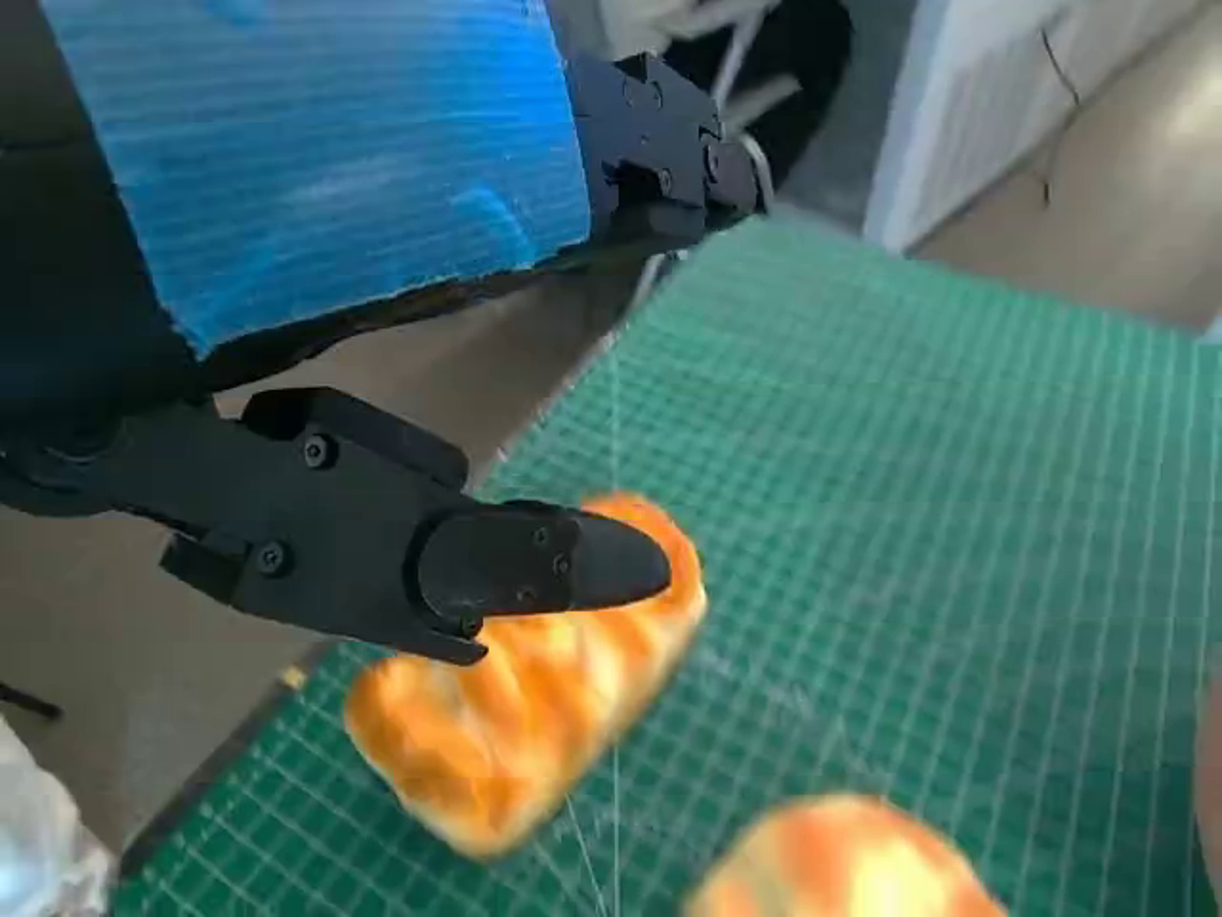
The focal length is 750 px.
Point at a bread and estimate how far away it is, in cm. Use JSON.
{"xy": [482, 746], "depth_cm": 19.7}
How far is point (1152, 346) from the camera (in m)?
0.36
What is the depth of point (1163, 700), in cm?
23.9
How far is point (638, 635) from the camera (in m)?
0.23
